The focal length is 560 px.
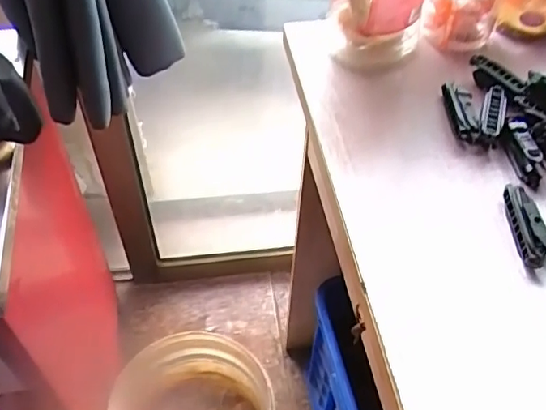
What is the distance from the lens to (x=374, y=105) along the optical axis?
1.855 feet

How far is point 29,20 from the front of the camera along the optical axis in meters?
0.683

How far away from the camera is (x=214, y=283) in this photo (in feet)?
4.356

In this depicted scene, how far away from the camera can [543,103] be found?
1.745ft

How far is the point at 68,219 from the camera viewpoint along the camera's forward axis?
1290 millimetres

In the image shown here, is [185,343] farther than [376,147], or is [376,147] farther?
[185,343]

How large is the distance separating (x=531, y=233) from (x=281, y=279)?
89.7 cm

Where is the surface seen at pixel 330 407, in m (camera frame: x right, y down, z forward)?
(0.107, 0.376, 1.036)

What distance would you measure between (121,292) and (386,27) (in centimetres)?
104.5

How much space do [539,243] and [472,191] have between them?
3.01 inches

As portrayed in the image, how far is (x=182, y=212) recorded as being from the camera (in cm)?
140.5

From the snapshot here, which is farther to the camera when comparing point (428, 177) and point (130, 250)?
point (130, 250)

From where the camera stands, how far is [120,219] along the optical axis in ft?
4.145

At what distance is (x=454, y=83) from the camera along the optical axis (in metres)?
0.546

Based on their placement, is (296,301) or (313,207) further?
(296,301)

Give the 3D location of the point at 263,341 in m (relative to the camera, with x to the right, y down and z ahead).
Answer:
(-0.020, 0.297, 1.219)

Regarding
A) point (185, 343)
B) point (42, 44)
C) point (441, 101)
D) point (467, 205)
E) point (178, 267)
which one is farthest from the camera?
point (178, 267)

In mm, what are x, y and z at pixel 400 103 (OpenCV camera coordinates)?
(129, -103, 564)

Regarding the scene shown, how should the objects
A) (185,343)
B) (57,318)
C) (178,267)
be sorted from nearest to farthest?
1. (185,343)
2. (178,267)
3. (57,318)

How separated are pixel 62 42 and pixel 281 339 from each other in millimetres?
775

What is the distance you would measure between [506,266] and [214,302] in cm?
91.9

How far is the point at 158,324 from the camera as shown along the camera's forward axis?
127.1cm

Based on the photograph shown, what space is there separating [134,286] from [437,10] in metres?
1.015
